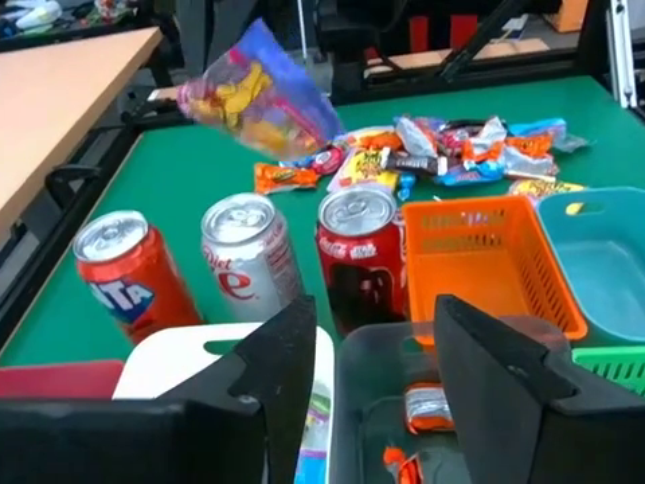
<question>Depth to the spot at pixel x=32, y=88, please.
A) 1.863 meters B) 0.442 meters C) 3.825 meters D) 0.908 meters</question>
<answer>D</answer>
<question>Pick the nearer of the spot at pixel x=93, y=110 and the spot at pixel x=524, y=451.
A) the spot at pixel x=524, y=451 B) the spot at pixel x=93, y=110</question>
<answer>A</answer>
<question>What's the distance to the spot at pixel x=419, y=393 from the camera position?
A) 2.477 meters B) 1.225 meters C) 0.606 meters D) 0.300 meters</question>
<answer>D</answer>
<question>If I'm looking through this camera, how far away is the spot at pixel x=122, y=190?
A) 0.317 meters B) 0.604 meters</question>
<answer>B</answer>
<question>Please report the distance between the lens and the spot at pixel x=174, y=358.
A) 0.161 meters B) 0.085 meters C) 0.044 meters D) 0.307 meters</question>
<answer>D</answer>
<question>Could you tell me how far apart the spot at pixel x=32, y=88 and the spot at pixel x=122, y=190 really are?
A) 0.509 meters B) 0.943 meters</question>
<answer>A</answer>
